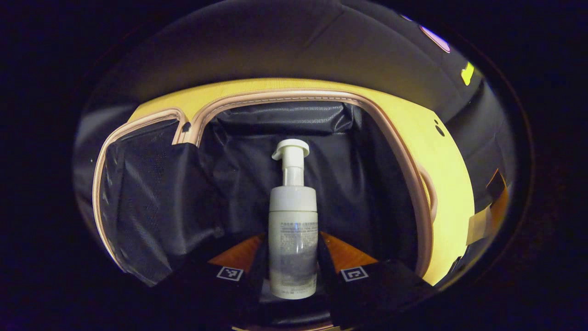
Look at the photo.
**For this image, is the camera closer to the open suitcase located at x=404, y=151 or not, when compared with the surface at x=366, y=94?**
Yes

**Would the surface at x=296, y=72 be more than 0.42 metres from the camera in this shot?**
No

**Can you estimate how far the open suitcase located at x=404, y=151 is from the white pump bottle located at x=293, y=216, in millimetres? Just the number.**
135

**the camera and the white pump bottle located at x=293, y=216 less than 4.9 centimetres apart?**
No

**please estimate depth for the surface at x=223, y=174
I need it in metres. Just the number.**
0.165

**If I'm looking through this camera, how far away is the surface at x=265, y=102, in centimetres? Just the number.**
16.1

